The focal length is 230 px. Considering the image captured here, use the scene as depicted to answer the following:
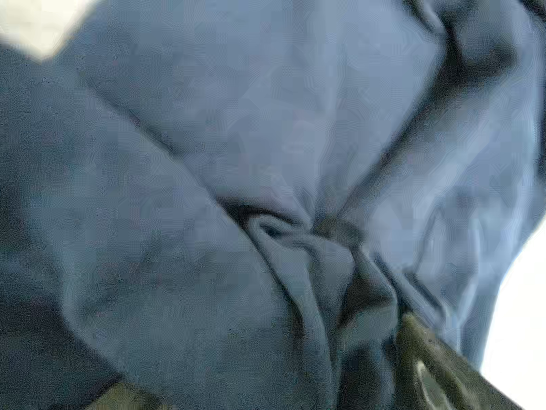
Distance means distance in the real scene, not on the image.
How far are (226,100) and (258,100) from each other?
12 millimetres

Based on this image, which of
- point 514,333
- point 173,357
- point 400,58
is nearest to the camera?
point 173,357

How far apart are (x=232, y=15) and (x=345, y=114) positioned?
0.054 meters

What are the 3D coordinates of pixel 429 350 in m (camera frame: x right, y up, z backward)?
(0.050, -0.043, -0.069)

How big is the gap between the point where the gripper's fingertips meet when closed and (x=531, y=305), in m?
0.170

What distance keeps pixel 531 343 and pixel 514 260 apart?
0.062 meters

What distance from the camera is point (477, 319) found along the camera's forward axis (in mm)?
125

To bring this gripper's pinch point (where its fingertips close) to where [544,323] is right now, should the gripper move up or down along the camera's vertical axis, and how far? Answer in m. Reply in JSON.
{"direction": "down", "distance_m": 0.029}

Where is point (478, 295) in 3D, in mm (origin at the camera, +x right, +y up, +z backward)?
(121, -50, -123)

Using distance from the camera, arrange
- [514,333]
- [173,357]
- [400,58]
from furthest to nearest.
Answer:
[514,333] > [400,58] > [173,357]

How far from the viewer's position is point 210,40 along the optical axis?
81mm

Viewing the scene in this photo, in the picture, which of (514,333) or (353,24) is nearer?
(353,24)

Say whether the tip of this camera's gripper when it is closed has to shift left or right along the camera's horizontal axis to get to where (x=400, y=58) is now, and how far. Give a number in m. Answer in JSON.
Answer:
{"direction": "right", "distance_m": 0.049}

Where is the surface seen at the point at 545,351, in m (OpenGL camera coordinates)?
(0.191, -0.096, -0.143)

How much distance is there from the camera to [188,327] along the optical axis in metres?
0.077

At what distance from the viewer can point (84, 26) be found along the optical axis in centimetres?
8.2

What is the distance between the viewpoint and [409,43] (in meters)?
0.099

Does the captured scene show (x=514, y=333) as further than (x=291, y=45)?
Yes

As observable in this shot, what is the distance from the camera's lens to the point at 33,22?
82 mm

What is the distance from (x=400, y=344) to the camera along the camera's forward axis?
0.084 meters

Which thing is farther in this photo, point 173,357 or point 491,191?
point 491,191

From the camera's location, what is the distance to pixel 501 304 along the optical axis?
132mm

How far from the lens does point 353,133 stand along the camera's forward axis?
96 mm

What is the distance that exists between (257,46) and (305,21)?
2.2 centimetres

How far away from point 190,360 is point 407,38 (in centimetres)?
14.8

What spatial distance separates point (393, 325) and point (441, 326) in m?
0.045

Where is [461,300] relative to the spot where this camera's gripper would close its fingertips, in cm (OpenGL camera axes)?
(9.1, 0.1, -1.8)
